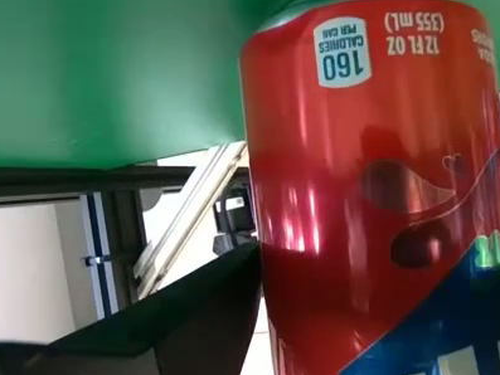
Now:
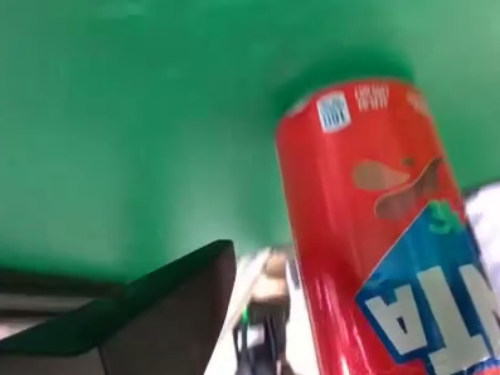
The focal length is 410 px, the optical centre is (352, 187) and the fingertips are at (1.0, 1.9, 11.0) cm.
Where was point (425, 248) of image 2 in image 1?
[456, 316]
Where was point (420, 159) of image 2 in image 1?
[474, 158]
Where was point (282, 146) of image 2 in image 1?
[250, 87]
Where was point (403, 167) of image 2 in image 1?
[447, 175]
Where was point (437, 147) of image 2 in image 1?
[498, 127]
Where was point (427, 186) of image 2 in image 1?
[477, 209]
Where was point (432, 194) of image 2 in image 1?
[482, 222]
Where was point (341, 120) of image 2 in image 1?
[354, 70]
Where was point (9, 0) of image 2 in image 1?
out of view
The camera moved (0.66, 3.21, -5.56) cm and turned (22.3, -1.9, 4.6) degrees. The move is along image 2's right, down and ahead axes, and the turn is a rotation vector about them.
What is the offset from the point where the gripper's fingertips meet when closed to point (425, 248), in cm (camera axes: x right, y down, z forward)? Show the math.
Match in image 1: (456, 316)
Lens distortion: small
Corrected for the turn = (456, 316) rotated by (-22.3, 1.9, -4.6) degrees = (517, 518)
Disparity in y = 518 − 248 = 270 px
Pixels from centre = 518 − 187 = 331 px
Depth = (focal length × move down − pixels from centre × move ahead) / disparity = (410 × 3.21 − 331 × (-5.56)) / 270 = (1316.1 − (-1840.36)) / 270 = 3156.46 / 270 = 11.7 cm
Right of the camera = (x − centre x) × depth / focal length = (425 − 352) × 11.7 / 410 = 2.1 cm
Down from the camera = (y − centre y) × depth / focal length = (248 − 187) × 11.7 / 410 = 1.7 cm
From the fingertips = (right, down, depth) − fingertips = (2.1, 1.7, 11.7) − (1.0, 1.9, 11.0) = (1.1, -0.2, 0.7) cm
Between the fingers? maybe
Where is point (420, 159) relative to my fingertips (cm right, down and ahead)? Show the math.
Match in image 1: (474, 158)
Lens distortion: small
Corrected for the turn = (474, 158) rotated by (-22.3, 1.9, -4.6) degrees = (499, 311)
Disparity in y = 311 − 159 = 152 px
Pixels from centre = 311 − 187 = 124 px
Depth = (focal length × move down − pixels from centre × move ahead) / disparity = (410 × 3.21 − 124 × (-5.56)) / 152 = (1316.1 − (-689.44)) / 152 = 2005.54 / 152 = 13.2 cm
Right of the camera = (x − centre x) × depth / focal length = (420 − 352) × 13.2 / 410 = 2.2 cm
Down from the camera = (y − centre y) × depth / focal length = (159 − 187) × 13.2 / 410 = -0.9 cm
From the fingertips = (right, down, depth) − fingertips = (2.2, -0.9, 13.2) − (1.0, 1.9, 11.0) = (1.2, -2.8, 2.2) cm
Between the fingers? no
